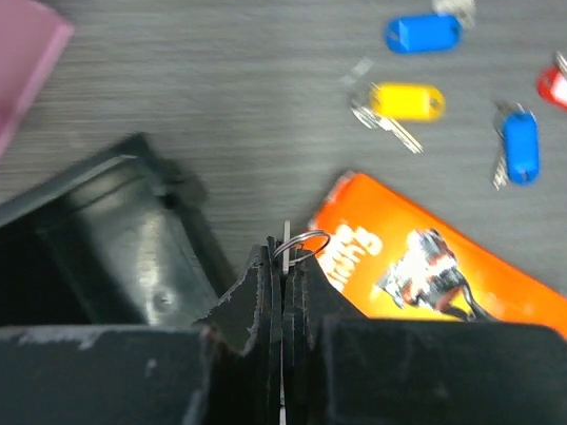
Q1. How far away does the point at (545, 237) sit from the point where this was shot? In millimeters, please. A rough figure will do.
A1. 277 millimeters.

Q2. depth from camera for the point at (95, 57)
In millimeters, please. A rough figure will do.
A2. 259 millimeters.

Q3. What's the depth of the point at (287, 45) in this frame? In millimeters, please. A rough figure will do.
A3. 260 millimeters.

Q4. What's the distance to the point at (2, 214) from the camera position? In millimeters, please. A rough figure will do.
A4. 191 millimeters.

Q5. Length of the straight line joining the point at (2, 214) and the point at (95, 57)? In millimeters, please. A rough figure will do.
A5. 119 millimeters.

